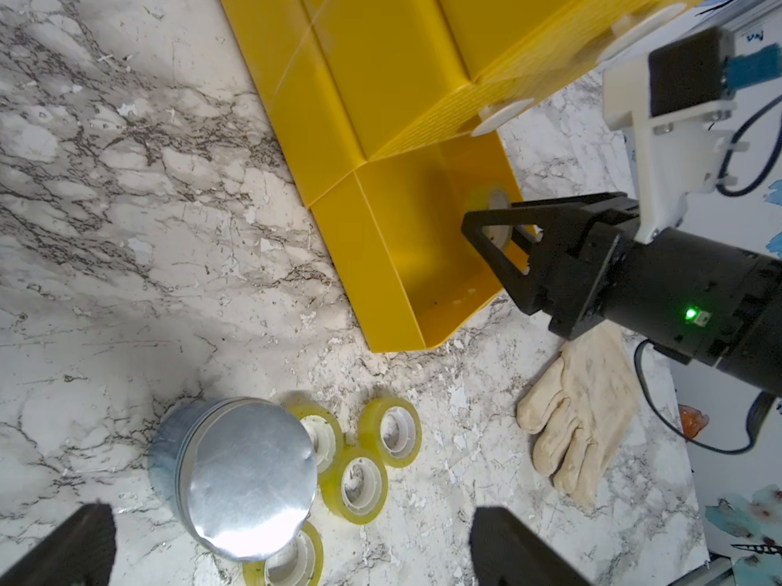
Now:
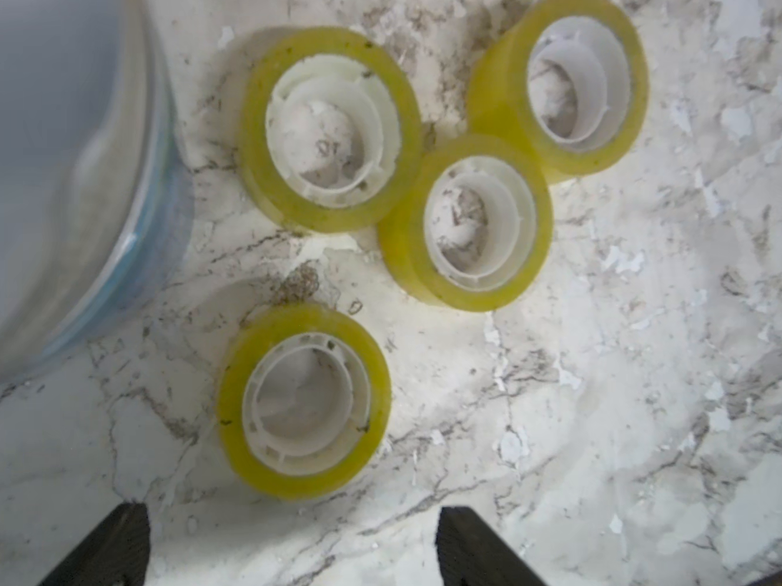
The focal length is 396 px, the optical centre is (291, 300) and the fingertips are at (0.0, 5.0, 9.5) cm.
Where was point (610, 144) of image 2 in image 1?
[409, 455]
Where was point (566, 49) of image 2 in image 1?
[394, 412]
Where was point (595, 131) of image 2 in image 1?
[404, 448]
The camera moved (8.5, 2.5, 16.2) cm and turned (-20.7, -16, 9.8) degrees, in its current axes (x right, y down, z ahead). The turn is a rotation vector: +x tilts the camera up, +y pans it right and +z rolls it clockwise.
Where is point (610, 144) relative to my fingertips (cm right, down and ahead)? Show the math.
Same point in image 1: (409, 455)
Lens distortion: small, but non-square pixels can throw off triangulation
Depth by eye ≈ 11.9 cm
Right of the camera ≈ 9.6 cm
Down from the camera ≈ -4.4 cm
From the fingertips = (right, down, depth) - fingertips = (9.6, -4.4, 11.9) - (0.0, 5.0, 9.5) = (9.6, -9.4, 2.4) cm
Would the fingertips close on that exact spot? no
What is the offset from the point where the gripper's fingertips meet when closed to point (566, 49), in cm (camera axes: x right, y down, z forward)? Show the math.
Same point in image 1: (394, 412)
Lens distortion: small, but non-square pixels can throw off triangulation
Depth by eye ≈ 12.4 cm
Right of the camera ≈ 8.6 cm
Down from the camera ≈ -7.4 cm
From the fingertips = (right, down, depth) - fingertips = (8.6, -7.4, 12.4) - (0.0, 5.0, 9.5) = (8.6, -12.4, 2.9) cm
Would the fingertips close on that exact spot? no
